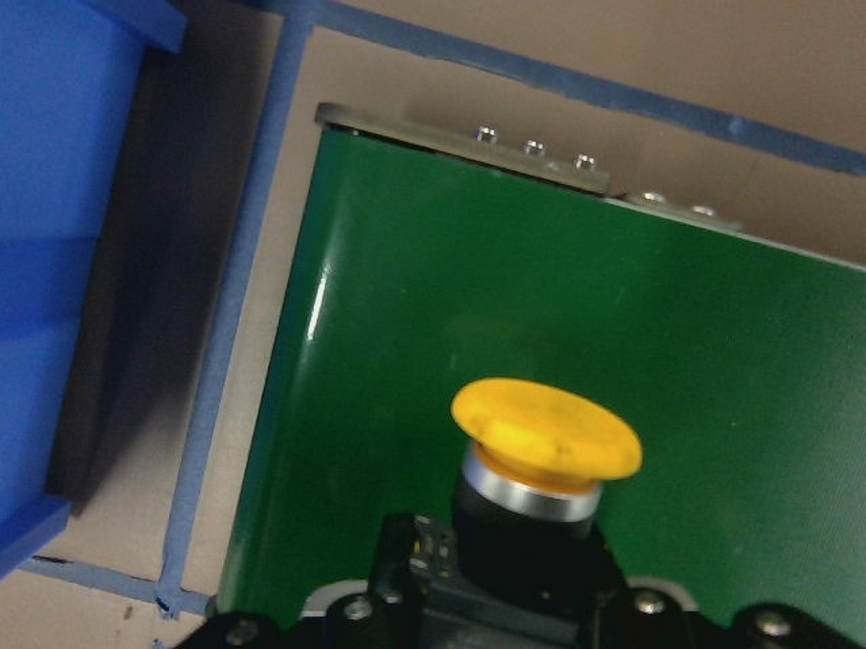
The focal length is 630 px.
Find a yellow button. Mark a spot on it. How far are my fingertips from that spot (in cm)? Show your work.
Where the fingertips would meet: at (485, 551), depth ≈ 16.0 cm
Yellow button: at (551, 440), depth ≈ 13.5 cm
Ahead = object depth - fingertip depth = 13.5 - 16.0 = -2.5 cm
Right of the fingertips ≈ 1.2 cm
Down from the fingertips ≈ -3.3 cm
Total distance = √(ahead² + right² + down²) = √((-2.5)² + 1.2² + (-3.3)²) = 4.3 cm
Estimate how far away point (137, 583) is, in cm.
26.5
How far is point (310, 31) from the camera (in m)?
0.232
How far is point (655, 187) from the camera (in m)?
0.240
